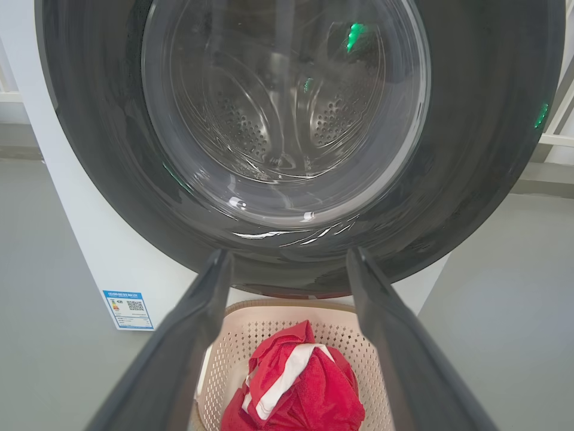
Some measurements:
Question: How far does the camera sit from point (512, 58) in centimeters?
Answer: Roughly 27.6 centimetres

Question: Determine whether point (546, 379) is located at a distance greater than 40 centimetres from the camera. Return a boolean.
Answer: True

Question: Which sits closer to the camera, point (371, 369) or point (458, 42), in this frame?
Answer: Point (458, 42)

